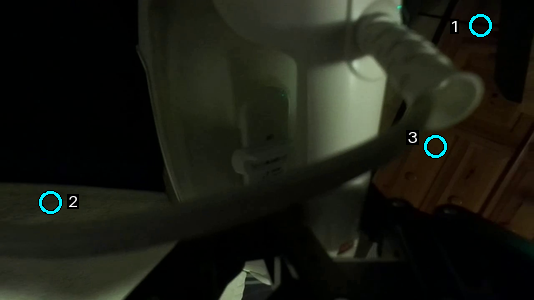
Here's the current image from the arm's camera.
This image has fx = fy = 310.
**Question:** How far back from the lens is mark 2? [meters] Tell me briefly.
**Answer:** Mark 2 is at a depth of 0.19 m.

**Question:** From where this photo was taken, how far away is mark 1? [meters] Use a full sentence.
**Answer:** The distance from the camera to mark 1 comes out to 1.24 m.

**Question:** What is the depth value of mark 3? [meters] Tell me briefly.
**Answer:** The distance between the lens and mark 3 is 1.38 m.

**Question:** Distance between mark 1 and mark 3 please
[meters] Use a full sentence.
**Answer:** In the real scene, mark 1 and mark 3 are separated by 0.52 m, point to point.

